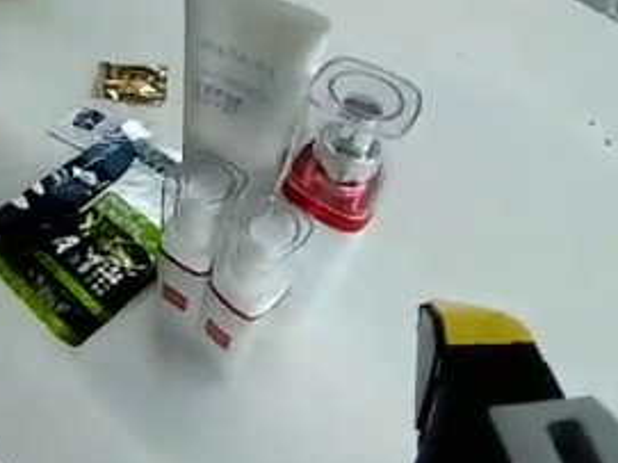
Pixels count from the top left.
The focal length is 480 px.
Give the depth of the surface at (110, 233) relative to the camera. Answer in mm. A rough figure will do. Tell me briefly.
About 287 mm from the camera.

The surface at (156, 359) further away than the tall tube at (247, 90)? Reply YES or NO.
YES

How do the surface at (493, 256) and the surface at (313, 290) compare, which is closer to the camera? Tell me briefly.
The surface at (313, 290), I think.

Ranking the surface at (44, 160) and the surface at (220, 71) by distance from the camera, which comes out farther? Tell me briefly.
The surface at (44, 160), I'd say.

